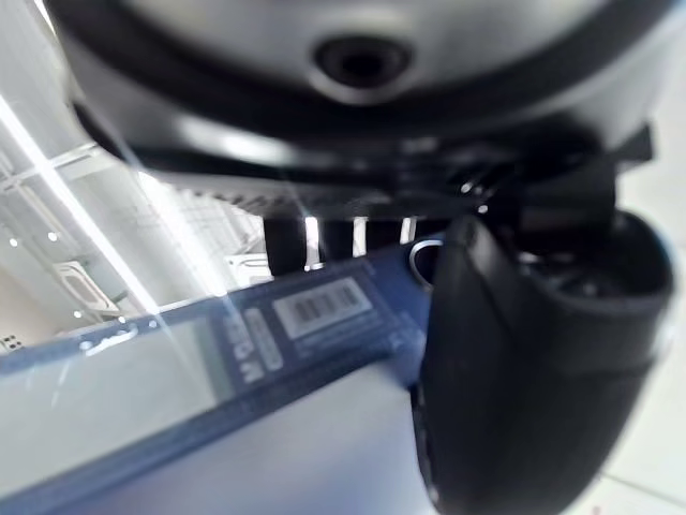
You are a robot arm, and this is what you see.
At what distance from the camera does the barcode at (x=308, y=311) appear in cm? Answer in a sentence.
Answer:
By my estimate, the barcode at (x=308, y=311) is 8.2 cm from the camera.
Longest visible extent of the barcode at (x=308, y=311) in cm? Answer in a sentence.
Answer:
Along its longest axis, the barcode at (x=308, y=311) measures 2.3 cm.
